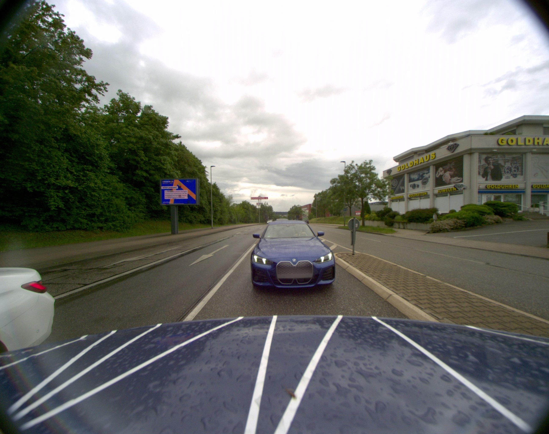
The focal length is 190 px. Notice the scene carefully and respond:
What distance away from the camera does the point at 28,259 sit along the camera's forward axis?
842cm

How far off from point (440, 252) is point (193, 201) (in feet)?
64.5

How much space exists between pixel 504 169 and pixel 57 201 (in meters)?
42.0

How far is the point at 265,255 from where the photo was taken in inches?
164

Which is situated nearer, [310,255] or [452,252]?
[310,255]

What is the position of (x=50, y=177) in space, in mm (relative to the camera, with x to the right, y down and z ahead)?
(-13075, -2401, 11183)

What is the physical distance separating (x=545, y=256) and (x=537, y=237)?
578 cm

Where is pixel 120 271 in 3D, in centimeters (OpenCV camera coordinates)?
(-541, 183, 672)

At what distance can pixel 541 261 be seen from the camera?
7258 mm

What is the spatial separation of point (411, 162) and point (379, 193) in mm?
10565

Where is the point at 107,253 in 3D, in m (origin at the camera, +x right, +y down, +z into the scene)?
(-8.56, 1.76, 9.84)

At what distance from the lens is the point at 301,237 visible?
20.1 ft

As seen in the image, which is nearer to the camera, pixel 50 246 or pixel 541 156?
pixel 50 246

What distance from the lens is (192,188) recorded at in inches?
776

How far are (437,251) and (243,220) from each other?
6887 centimetres

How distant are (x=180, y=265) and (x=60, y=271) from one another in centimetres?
419

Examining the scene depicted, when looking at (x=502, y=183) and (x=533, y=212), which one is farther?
(x=502, y=183)

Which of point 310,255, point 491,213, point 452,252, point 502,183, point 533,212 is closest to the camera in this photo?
point 310,255

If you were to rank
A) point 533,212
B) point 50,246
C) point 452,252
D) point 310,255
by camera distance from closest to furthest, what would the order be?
point 310,255, point 452,252, point 50,246, point 533,212

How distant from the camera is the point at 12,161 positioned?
10217 mm

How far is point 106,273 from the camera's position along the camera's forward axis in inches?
258

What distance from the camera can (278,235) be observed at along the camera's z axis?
6.30 m

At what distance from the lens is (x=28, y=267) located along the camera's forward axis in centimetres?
714
